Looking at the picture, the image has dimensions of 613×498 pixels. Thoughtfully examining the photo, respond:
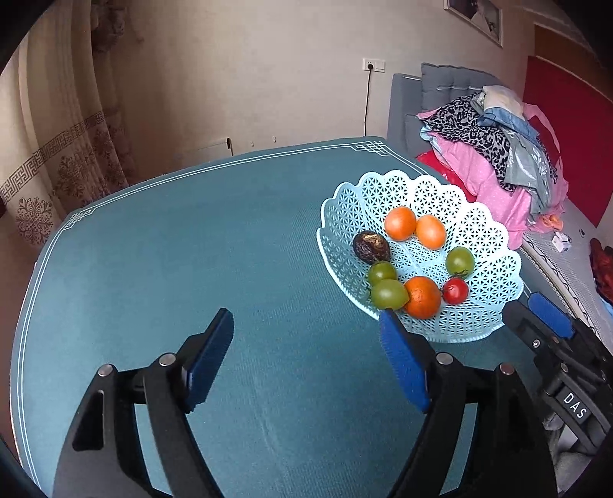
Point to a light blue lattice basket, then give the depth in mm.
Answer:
(487, 245), 214 mm

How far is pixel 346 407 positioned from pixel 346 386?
18mm

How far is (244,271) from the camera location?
240 millimetres

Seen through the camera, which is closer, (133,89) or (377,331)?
(377,331)

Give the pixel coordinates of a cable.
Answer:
[371,66]

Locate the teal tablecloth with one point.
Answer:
(191, 248)

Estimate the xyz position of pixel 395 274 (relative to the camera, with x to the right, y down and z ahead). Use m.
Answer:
(0.083, 0.021, 0.203)

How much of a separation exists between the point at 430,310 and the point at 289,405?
13.9 cm

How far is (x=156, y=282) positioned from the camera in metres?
0.225

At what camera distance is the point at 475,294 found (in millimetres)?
194

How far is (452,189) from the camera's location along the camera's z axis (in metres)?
0.249

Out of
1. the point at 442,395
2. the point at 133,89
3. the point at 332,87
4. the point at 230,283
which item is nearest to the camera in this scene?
the point at 442,395

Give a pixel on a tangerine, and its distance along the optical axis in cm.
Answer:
[423,298], 17.7 cm

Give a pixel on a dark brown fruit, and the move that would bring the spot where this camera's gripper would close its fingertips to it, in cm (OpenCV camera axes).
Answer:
[370, 247], offset (6.5, -3.8, 9.1)

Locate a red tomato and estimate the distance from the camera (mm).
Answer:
(456,290), 190 mm

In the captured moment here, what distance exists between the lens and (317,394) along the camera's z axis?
15.9 centimetres

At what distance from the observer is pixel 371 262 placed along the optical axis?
8.80 inches

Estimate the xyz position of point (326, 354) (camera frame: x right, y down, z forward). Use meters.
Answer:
(0.019, 0.085, 0.183)

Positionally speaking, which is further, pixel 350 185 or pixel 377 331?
pixel 350 185

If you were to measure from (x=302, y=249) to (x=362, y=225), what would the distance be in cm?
7.4

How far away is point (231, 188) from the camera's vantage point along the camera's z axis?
0.350 meters

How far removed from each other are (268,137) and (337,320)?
1359mm

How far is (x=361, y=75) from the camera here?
3.877ft
